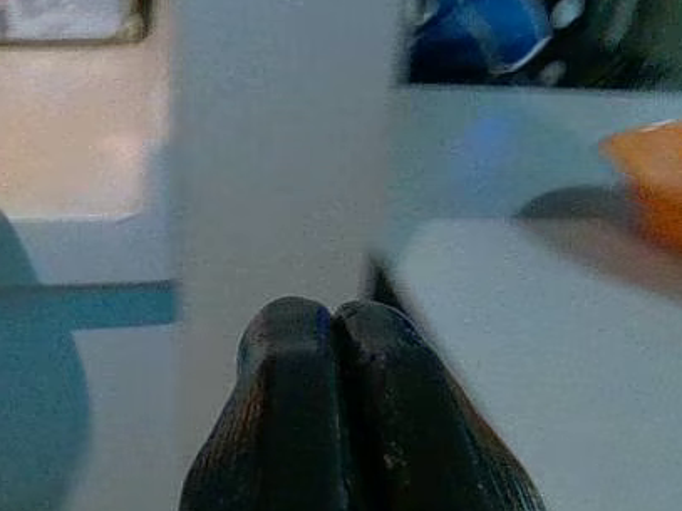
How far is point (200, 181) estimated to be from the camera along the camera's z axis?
0.961 ft

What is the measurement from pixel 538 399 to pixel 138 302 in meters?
0.210

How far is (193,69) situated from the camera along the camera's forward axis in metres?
0.269

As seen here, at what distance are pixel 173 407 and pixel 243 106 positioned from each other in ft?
0.561

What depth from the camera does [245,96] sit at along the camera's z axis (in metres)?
0.278

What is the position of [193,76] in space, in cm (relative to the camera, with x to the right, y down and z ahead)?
(-5.9, -7.1, 27.0)

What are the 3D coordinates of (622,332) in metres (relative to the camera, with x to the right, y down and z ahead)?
(0.169, 0.047, 0.429)

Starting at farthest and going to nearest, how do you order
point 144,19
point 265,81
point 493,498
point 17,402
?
point 144,19 > point 17,402 > point 265,81 > point 493,498

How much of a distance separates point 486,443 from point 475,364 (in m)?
0.318

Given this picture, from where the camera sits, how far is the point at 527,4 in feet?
3.313

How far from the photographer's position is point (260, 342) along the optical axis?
0.081 m

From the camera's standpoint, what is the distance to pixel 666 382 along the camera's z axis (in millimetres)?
389

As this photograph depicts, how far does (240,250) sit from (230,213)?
0.78 inches

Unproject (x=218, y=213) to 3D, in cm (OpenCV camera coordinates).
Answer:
(-5.5, -1.8, 30.2)

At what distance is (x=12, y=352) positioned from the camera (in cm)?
32.1

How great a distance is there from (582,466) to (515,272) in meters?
0.177

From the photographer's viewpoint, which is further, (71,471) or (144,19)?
(144,19)

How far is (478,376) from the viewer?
14.62 inches

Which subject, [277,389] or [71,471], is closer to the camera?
[277,389]

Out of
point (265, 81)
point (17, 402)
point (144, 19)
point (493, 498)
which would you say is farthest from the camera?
point (144, 19)

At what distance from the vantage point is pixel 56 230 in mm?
282

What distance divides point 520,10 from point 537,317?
0.695 metres

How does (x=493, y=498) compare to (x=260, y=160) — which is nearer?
(x=493, y=498)
